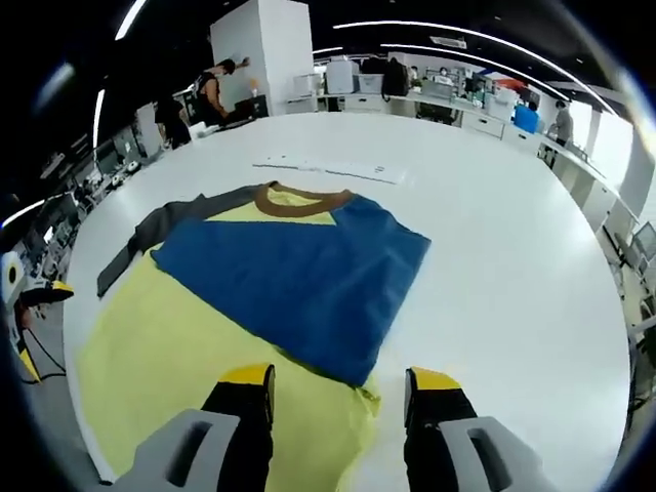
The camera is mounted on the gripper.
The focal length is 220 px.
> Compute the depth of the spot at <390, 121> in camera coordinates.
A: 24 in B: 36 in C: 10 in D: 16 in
A
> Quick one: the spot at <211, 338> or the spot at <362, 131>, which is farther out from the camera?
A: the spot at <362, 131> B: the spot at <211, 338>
A
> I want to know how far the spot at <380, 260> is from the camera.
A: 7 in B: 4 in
A
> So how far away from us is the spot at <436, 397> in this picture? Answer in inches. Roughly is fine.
3 in.
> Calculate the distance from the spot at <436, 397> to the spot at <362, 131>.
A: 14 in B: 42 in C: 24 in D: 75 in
C
